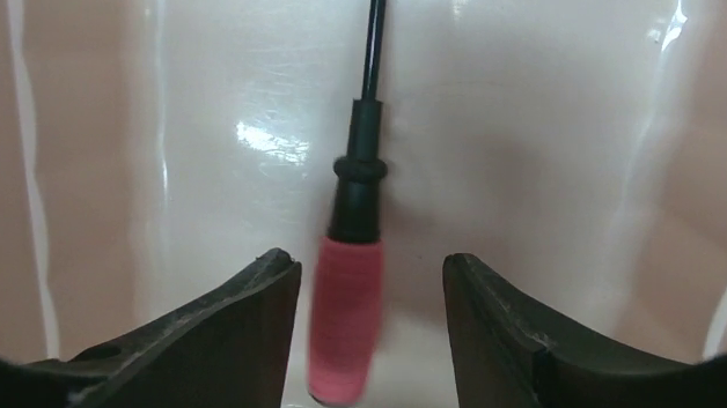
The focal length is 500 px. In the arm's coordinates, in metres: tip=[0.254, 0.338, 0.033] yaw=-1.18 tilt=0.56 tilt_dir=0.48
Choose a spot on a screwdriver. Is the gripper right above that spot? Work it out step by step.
Screwdriver: at (359, 183)
Spot straight below the gripper: (371, 248)
Gap right in the image ≈ -0.003 m
Gap up in the image ≈ 0.021 m
Image right, in the arm's axes = (cos(yaw), sin(yaw)) = (cos(-1.18), sin(-1.18)) = (0.381, -0.925)
Image up, in the arm's axes = (-sin(yaw), cos(yaw)) = (0.925, 0.381)
Move = gap right × image right + gap up × image up = -0.003 × (0.381, -0.925) + 0.021 × (0.925, 0.381) = (0.018, 0.011) m
Target = tip + move = (0.254, 0.338) + (0.018, 0.011) = (0.272, 0.349) m
Length of the move = √(0.018² + 0.011²) = 0.021 m
Lined up (within 0.02 m)? 0.021 ≥ 0.02, so no
